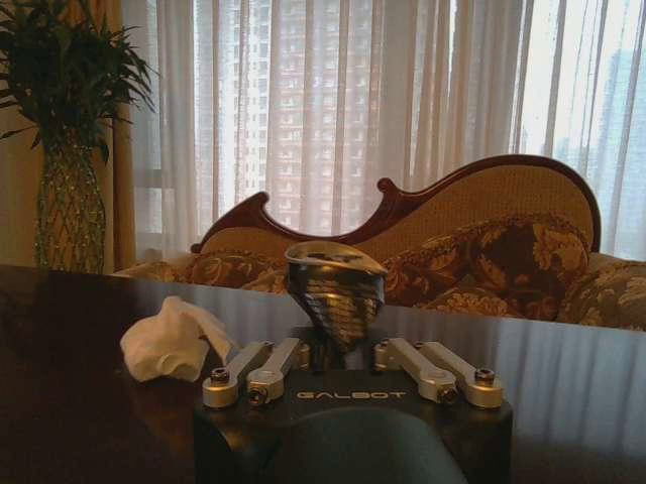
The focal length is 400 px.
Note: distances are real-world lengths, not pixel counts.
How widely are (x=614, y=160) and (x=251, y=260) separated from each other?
177.5cm

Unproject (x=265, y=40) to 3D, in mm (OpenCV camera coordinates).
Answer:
(-302, -1150, 2212)

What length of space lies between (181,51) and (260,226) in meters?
1.367

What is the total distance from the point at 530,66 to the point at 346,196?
3.660ft

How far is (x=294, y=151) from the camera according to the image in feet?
7.419

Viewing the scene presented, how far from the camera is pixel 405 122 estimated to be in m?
2.097

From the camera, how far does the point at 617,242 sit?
1.915 m

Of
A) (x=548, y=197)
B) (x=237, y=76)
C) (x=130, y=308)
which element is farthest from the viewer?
(x=237, y=76)

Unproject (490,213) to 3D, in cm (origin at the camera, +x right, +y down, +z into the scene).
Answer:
(62.5, -11.3, 144.1)

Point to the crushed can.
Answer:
(333, 292)

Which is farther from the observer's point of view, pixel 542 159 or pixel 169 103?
pixel 169 103

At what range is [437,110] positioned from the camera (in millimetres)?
2054

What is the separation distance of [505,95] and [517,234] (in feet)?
3.497

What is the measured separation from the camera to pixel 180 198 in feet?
8.175

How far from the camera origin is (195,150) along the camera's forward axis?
241.6 cm

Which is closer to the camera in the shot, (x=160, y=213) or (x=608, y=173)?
(x=608, y=173)

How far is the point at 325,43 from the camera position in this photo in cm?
213.7

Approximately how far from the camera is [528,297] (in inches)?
48.11
